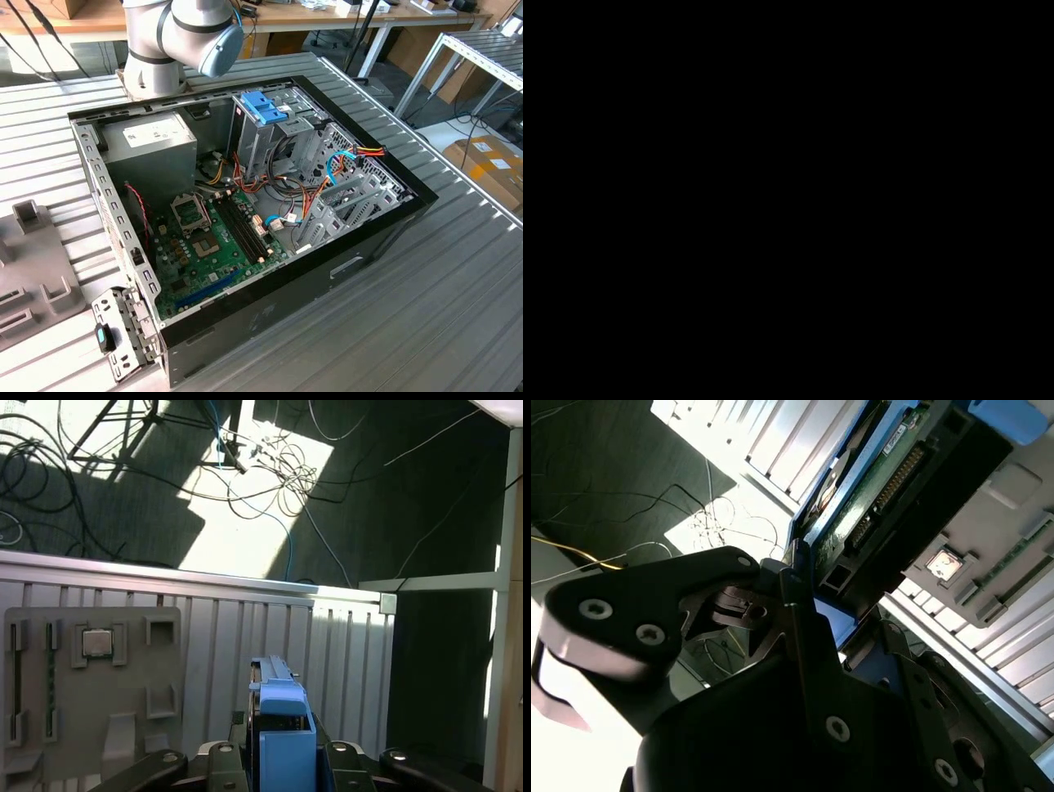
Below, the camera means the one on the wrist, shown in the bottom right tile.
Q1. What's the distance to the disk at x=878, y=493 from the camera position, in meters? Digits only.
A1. 0.112

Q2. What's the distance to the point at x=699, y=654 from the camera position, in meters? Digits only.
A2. 1.791

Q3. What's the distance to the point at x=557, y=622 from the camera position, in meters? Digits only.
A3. 0.063

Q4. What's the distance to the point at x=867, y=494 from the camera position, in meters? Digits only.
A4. 0.122

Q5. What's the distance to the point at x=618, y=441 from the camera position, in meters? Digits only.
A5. 1.525

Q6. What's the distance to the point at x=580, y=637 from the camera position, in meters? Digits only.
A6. 0.063

